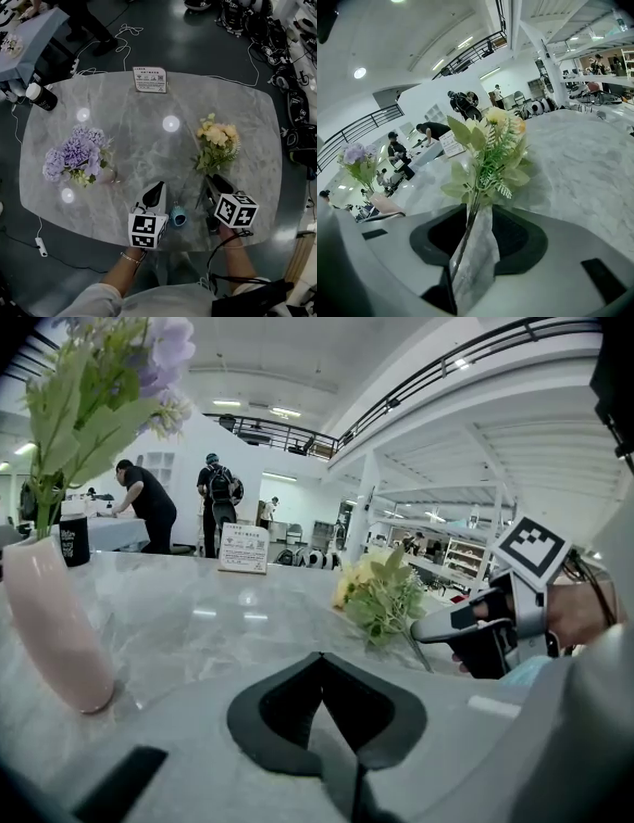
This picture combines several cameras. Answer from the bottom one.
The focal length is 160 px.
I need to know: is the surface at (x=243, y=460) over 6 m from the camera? No
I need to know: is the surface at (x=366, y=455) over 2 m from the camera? Yes
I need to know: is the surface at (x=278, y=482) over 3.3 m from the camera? Yes
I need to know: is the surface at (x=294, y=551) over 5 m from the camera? No
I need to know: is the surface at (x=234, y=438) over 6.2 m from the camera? No
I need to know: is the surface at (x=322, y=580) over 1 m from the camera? No
